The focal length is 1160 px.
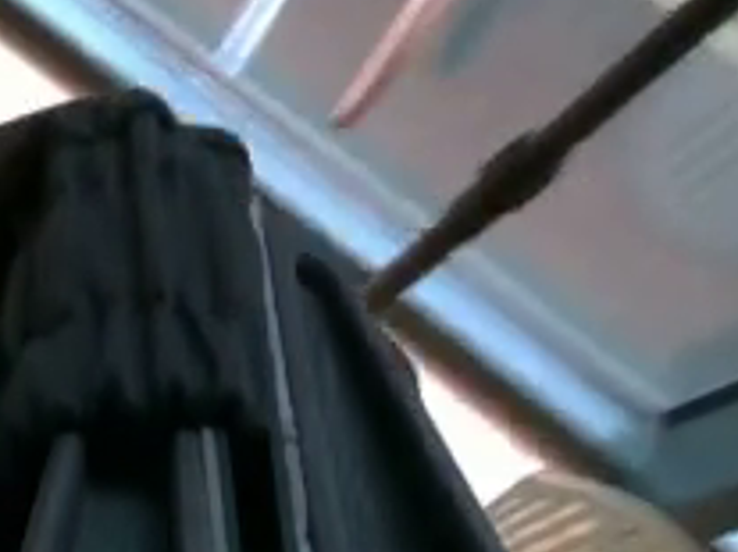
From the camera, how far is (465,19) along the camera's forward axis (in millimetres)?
1290

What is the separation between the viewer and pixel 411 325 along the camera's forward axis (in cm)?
157.4

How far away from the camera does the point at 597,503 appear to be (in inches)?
48.26

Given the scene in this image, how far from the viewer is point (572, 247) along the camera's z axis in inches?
58.37

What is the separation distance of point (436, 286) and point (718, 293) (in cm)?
33.1

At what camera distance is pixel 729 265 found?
1.394 m

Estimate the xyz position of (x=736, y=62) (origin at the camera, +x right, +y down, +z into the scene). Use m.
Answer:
(0.338, -0.202, 1.192)

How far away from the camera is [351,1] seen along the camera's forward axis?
1340 mm

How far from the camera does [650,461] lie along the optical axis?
156.1 centimetres

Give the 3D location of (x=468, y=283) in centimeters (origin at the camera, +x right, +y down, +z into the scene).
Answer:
(12.3, 1.1, 157.6)

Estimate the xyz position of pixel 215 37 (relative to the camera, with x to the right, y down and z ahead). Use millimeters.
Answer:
(-198, -305, 1478)

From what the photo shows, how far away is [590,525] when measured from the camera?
1264mm

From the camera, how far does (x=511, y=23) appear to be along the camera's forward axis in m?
1.267
